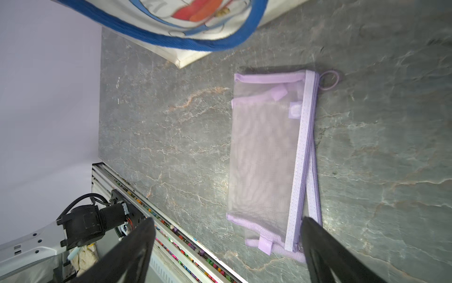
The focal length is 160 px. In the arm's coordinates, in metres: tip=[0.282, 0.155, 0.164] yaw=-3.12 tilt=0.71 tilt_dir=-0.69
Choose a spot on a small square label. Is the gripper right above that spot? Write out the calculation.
Small square label: at (295, 109)
Going straight down, the gripper lands at: (286, 173)
Error right in the image ≈ 0.010 m
Error up in the image ≈ 0.083 m
Image right, in the arm's axes = (cos(yaw), sin(yaw)) = (cos(-3.12), sin(-3.12)) = (-1.000, -0.022)
Image up, in the arm's axes = (-sin(yaw), cos(yaw)) = (0.022, -1.000)
Move = error right × image right + error up × image up = 0.010 × (-1.000, -0.022) + 0.083 × (0.022, -1.000) = (-0.008, -0.083) m
New position = tip + move = (0.282, 0.155) + (-0.008, -0.083) = (0.274, 0.072) m
Length of the move = √((-0.008)² + (-0.083)²) = 0.083 m
Lined up (within 0.02 m)? 0.083 ≥ 0.02, so no
